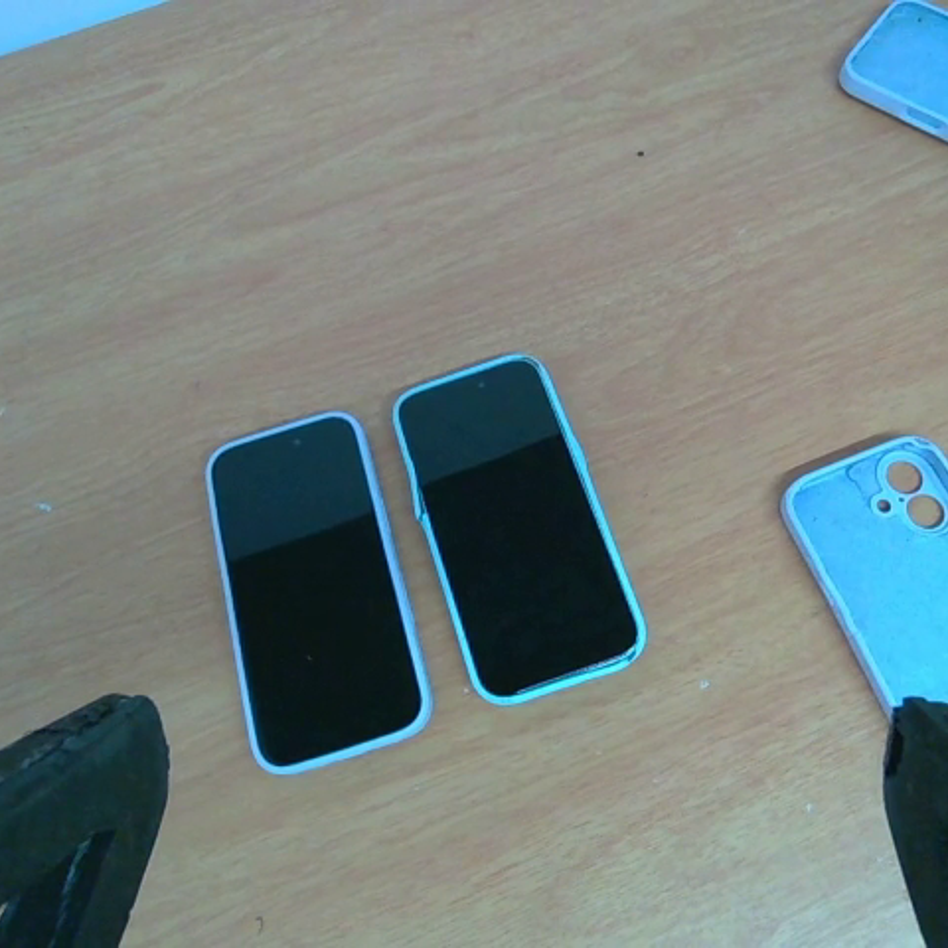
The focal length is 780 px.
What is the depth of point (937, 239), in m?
0.39
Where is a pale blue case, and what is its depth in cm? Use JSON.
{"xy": [945, 623], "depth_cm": 32.5}
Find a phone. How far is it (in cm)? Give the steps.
Pixel: (334, 686)
Edge pixels: (274, 429), (348, 756)
Apparent size = sqrt((348 - 274)^2 + (756 - 429)^2) = 335 px
Real size: about 15.1 cm
Distance from the camera = focal length * real size / apparent size = 780 * 15.1 / 335 = 35.2 cm
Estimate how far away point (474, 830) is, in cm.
30.8
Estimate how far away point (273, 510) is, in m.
0.35
